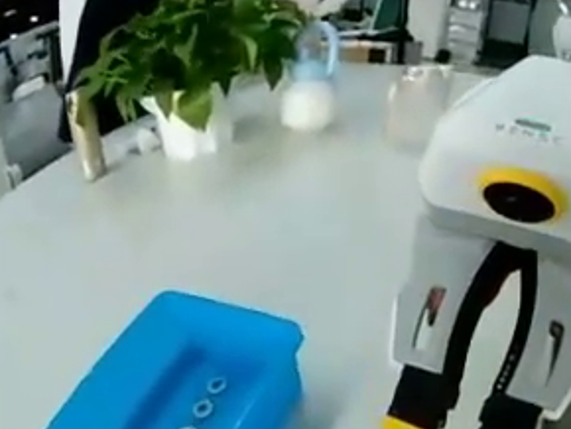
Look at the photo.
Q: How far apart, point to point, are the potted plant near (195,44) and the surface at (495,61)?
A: 533.6 centimeters
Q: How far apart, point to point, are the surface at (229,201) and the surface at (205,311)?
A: 27.5 centimeters
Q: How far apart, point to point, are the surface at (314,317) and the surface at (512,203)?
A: 23.8 centimeters
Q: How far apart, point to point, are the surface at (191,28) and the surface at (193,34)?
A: 1.3 centimeters
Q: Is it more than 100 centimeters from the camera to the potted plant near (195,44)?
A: no
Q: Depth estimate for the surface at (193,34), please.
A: 57.7 centimeters
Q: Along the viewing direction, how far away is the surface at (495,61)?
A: 480.0 centimeters
